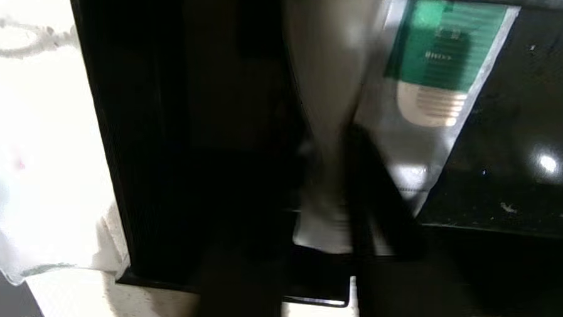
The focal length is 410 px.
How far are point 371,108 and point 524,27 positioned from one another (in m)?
0.053

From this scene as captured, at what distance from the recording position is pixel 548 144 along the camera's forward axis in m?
0.152

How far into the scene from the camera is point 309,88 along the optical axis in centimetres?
12.6

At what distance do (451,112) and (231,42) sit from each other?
79 millimetres

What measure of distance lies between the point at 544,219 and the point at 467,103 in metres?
0.073

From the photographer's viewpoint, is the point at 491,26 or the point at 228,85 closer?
the point at 491,26

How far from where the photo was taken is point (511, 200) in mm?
168

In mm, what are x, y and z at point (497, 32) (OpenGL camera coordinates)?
(66, 38, -123)

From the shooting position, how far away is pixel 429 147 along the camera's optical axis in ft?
0.489

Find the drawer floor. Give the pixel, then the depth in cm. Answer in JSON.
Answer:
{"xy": [538, 130], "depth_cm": 15.0}

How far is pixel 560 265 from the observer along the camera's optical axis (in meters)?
0.164

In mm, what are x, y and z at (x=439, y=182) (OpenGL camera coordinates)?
(64, -10, -165)

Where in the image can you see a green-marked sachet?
[444, 54]

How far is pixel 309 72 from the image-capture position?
0.404ft

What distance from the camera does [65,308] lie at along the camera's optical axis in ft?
0.851

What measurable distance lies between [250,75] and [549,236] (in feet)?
0.475

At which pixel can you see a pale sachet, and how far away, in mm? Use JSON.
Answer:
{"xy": [324, 80], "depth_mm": 123}

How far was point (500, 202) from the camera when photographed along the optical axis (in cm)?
16.9

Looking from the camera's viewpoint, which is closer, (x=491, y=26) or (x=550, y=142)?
(x=491, y=26)
